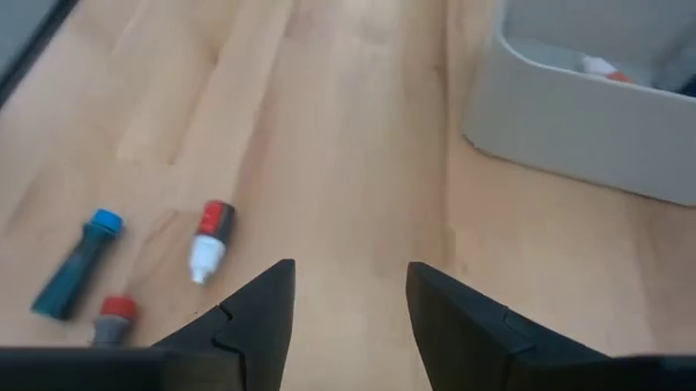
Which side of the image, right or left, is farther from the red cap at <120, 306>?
right
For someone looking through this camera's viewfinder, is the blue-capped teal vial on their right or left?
left
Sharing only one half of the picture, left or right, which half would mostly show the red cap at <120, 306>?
left
